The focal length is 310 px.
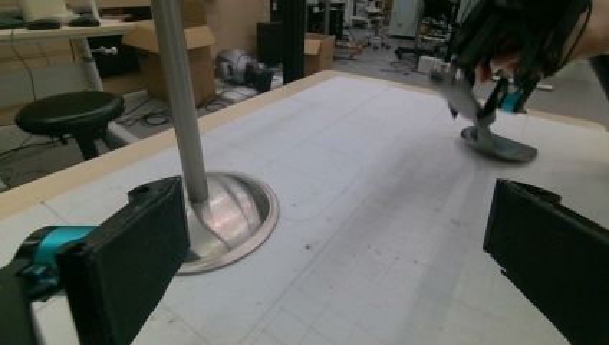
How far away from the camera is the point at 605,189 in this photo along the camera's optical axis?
14.37 inches

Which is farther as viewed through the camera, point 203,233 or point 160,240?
point 203,233

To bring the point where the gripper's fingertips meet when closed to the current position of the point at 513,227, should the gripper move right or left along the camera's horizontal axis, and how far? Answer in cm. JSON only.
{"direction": "right", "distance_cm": 4.1}

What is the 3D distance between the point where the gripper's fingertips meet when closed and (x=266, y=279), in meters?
0.146

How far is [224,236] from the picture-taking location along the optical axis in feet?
0.871

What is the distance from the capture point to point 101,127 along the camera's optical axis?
103.6 centimetres

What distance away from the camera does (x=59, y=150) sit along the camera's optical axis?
1695 mm

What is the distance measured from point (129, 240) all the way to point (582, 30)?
36.7 cm

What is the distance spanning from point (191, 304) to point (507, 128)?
1.771 feet

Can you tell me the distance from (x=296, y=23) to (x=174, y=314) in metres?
1.466

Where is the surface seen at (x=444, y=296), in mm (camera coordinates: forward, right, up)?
(225, 103, -91)

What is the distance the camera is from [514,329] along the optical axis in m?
0.204

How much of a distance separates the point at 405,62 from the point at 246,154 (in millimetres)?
3726

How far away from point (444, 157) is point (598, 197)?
0.544 feet

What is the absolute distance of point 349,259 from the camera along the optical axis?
9.95 inches

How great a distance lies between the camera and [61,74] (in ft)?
5.350

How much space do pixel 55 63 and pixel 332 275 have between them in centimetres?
203.2

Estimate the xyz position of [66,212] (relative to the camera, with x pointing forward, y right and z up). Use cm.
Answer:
(29.3, -22.4, -3.8)

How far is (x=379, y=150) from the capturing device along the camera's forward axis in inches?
16.96

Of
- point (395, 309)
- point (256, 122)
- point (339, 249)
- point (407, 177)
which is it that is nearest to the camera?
point (395, 309)

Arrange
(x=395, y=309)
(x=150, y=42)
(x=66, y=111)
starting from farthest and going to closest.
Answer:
(x=150, y=42) > (x=66, y=111) > (x=395, y=309)

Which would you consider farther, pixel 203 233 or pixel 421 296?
pixel 203 233

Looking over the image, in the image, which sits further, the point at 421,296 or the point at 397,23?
the point at 397,23

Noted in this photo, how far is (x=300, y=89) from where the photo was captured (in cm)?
67.6

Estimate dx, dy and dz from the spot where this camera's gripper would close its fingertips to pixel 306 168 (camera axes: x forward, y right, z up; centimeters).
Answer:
(26.8, -0.6, 1.0)

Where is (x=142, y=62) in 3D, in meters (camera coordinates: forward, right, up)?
(2.201, -1.141, 0.777)

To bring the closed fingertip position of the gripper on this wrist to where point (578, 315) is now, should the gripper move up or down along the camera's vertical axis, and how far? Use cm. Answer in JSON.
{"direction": "down", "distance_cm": 2.1}
